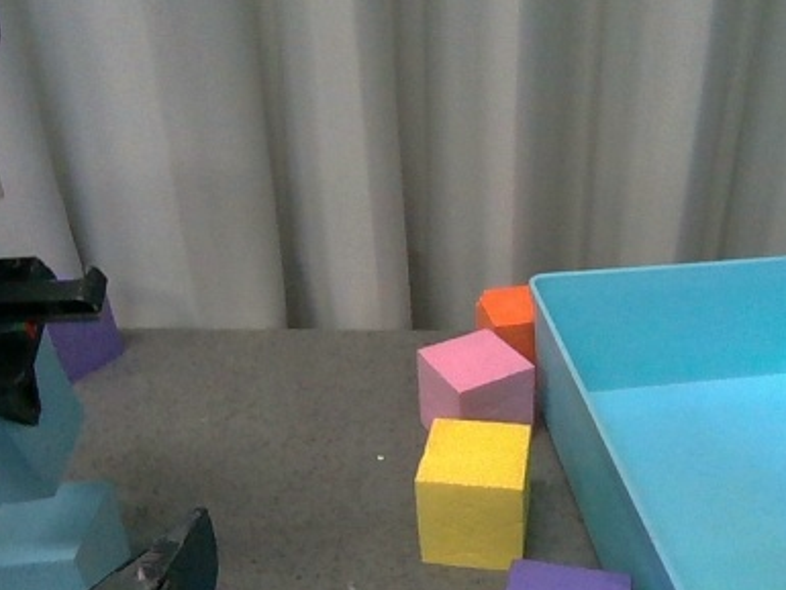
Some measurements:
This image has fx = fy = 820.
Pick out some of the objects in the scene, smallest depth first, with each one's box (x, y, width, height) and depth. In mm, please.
- yellow cube: [414, 419, 117, 151]; 437 mm
- pink cube: [416, 329, 119, 100]; 530 mm
- orange cube: [476, 284, 61, 79]; 615 mm

